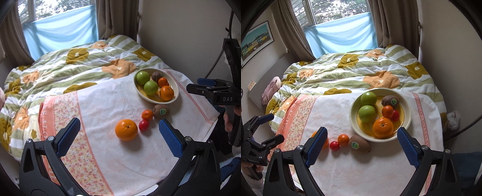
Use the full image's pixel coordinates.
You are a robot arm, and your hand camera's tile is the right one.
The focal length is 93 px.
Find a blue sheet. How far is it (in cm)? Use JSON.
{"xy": [340, 34], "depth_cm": 113.8}
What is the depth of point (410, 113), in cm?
25.5
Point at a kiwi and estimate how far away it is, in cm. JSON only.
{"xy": [390, 100], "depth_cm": 28.3}
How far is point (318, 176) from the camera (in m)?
0.20
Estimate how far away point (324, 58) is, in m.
1.15
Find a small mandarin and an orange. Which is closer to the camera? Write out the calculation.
Small mandarin: pixel (388, 111), depth ≈ 25.3 cm
Orange: pixel (383, 128), depth ≈ 22.8 cm
Comparison: 22.8 < 25.3
Answer: orange
